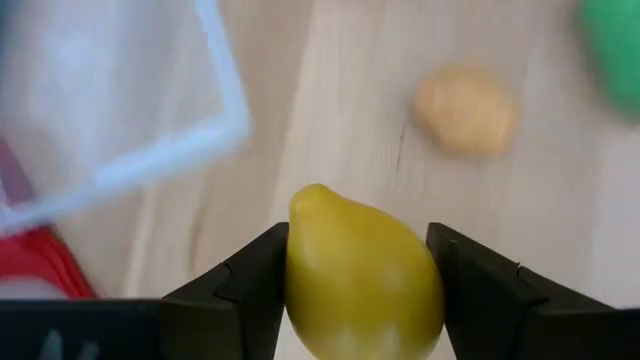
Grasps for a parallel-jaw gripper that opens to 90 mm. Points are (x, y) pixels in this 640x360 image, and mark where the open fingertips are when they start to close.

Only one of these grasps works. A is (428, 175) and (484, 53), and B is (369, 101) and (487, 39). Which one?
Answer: A

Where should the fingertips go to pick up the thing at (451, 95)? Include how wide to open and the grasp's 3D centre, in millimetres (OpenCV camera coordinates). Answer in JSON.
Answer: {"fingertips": [[408, 74], [507, 165]], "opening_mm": 81, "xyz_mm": [81, -39, 196]}

